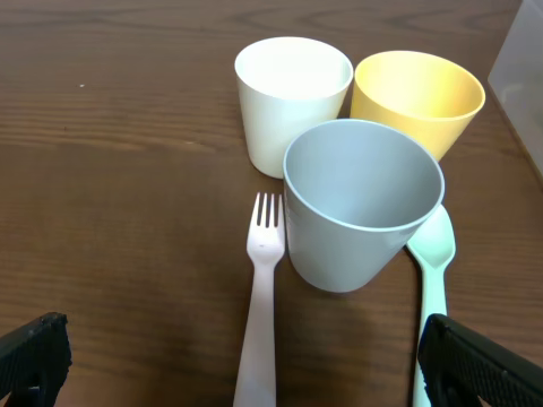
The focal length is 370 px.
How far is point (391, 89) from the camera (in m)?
0.260
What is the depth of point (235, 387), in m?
0.195
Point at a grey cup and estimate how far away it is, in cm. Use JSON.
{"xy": [363, 175], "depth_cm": 21.9}
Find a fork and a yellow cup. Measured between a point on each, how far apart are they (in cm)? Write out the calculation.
Fork: at (270, 231), depth ≈ 25.3 cm
Yellow cup: at (419, 94), depth ≈ 25.8 cm
Gap across the image ≈ 14.2 cm
Depth gap = 25.8 - 25.3 = 0.5 cm
Straight-line distance = √(gap across the image² + depth gap²) = √(14.2² + 0.5²) = 14.2 cm
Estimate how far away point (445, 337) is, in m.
0.080
